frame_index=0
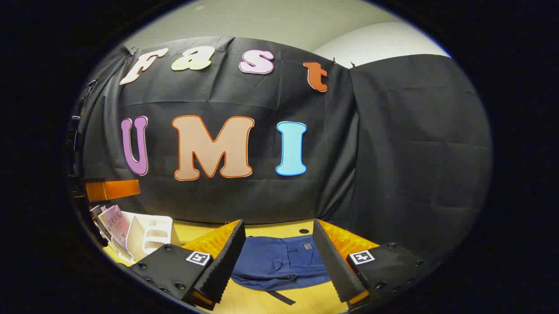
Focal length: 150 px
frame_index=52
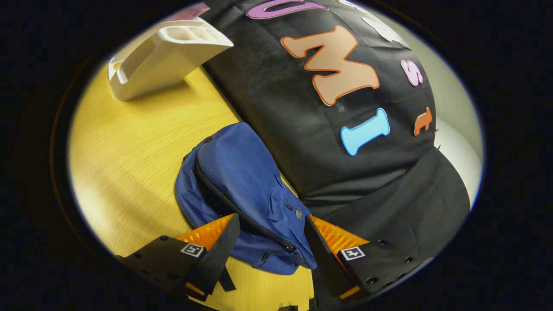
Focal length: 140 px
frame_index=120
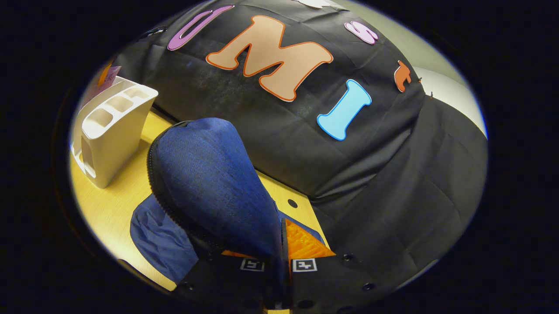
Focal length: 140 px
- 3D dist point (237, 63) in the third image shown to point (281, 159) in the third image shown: 17.5 inches
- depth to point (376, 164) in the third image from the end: 31.7 inches
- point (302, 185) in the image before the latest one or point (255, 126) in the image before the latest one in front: Point (255, 126) in the image before the latest one
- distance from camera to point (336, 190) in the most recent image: 28.1 inches
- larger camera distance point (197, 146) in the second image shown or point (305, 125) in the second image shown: Point (305, 125) in the second image shown
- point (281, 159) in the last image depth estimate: 22.3 inches
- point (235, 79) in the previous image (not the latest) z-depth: 17.6 inches
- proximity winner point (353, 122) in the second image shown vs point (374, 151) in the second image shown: Point (353, 122) in the second image shown
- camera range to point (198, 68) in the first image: 19.2 inches
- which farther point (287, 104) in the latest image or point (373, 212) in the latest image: Point (373, 212) in the latest image
